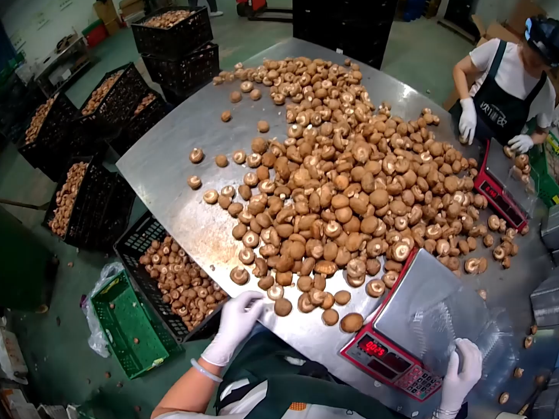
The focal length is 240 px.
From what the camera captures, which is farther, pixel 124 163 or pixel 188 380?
pixel 124 163

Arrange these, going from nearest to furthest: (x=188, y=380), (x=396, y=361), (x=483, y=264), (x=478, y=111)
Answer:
1. (x=188, y=380)
2. (x=396, y=361)
3. (x=483, y=264)
4. (x=478, y=111)

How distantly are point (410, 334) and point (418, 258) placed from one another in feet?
0.57

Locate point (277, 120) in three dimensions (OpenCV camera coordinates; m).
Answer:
(-0.010, -0.315, 0.793)

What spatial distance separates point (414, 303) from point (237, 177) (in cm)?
58.7

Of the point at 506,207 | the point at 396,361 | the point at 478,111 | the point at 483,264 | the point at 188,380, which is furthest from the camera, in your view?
the point at 478,111

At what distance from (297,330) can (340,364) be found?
0.467ft

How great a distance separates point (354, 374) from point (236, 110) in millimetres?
936

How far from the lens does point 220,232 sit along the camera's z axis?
2.088 feet

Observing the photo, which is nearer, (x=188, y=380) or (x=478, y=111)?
(x=188, y=380)

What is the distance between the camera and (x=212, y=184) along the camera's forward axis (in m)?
0.70

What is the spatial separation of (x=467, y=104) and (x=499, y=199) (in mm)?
423

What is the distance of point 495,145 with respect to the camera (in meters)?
0.69

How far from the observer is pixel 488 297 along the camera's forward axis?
1.675 ft

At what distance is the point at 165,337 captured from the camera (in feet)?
3.64

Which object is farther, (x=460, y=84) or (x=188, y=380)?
(x=460, y=84)

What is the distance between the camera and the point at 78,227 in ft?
3.44

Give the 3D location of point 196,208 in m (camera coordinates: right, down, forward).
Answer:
(-0.246, -0.004, 0.671)

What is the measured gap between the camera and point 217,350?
14.51 inches

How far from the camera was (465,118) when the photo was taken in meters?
0.70

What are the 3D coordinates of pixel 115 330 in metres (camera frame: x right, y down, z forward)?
(-1.141, 0.824, 1.182)

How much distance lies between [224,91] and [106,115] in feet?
3.44

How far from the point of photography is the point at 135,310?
1.33 meters
